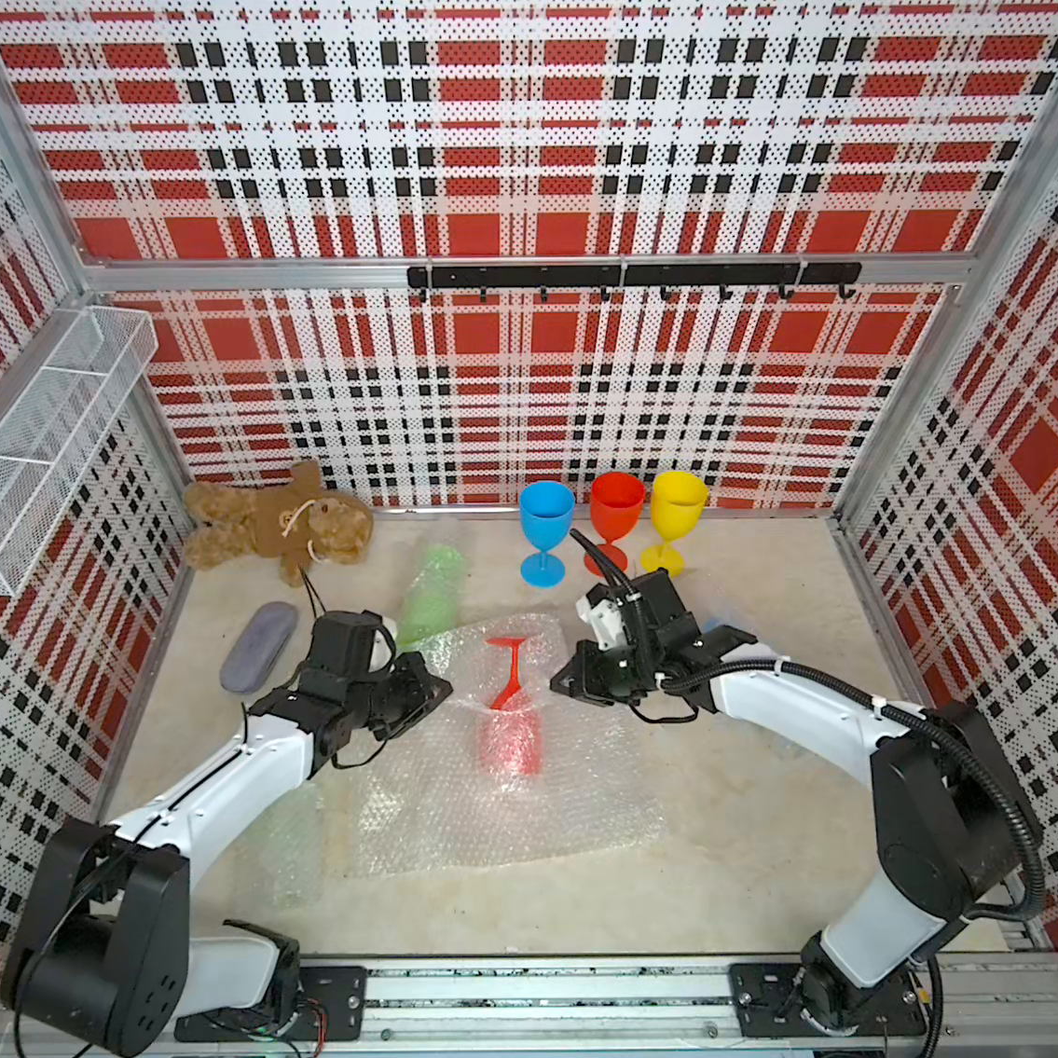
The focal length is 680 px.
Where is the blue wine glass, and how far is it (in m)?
(542, 570), 1.146 m
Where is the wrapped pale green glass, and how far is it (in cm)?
(290, 841), 78.7 cm
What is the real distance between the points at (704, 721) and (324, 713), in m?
0.397
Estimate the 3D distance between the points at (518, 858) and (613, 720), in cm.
22.4
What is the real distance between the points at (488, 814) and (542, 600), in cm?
37.5
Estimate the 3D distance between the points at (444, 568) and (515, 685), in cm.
26.9
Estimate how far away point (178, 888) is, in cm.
42.8
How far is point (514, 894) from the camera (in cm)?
82.6
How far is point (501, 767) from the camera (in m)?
0.816
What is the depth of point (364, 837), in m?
0.837
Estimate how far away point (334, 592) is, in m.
1.133
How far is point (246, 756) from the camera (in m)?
0.553
